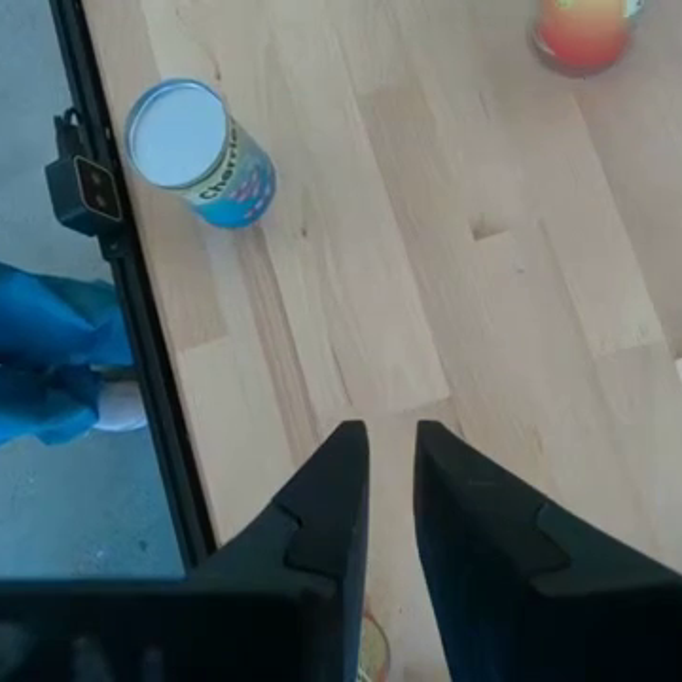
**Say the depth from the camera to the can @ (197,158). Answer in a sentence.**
The camera is separated from the can @ (197,158) by 36.2 centimeters.

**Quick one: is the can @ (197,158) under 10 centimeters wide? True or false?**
true

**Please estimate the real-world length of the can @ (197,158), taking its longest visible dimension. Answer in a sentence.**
The estimated length of the can @ (197,158) is 11.1 centimeters.

